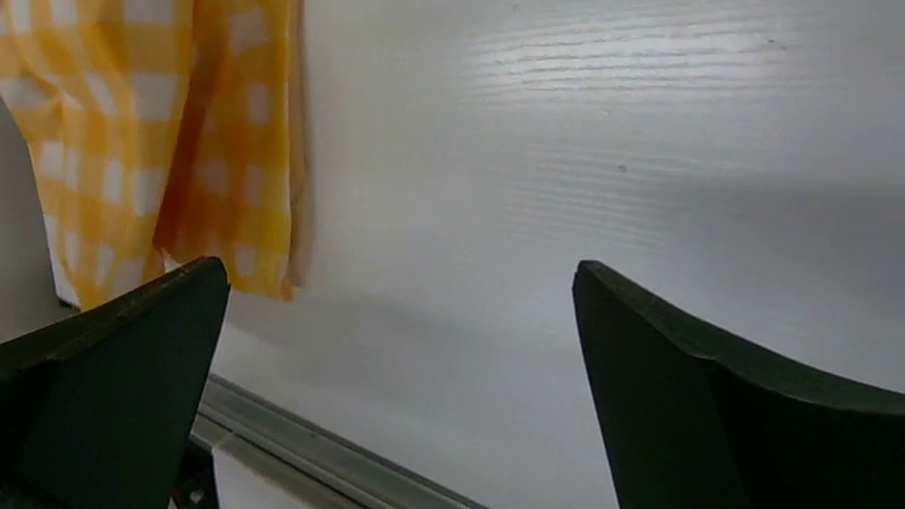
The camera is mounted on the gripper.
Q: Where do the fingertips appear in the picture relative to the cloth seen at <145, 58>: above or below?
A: Below.
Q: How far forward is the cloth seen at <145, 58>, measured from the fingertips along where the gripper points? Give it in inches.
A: About 7.4 inches.
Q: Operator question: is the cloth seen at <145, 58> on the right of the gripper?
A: No
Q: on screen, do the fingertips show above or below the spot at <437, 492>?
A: Above.
